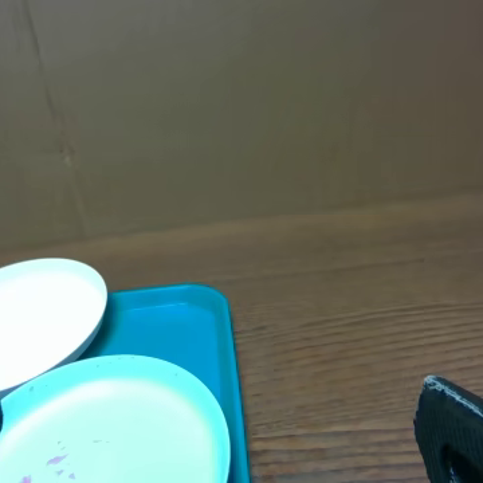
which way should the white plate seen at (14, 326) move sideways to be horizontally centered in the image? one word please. right
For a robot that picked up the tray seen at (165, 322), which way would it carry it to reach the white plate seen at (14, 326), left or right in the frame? left
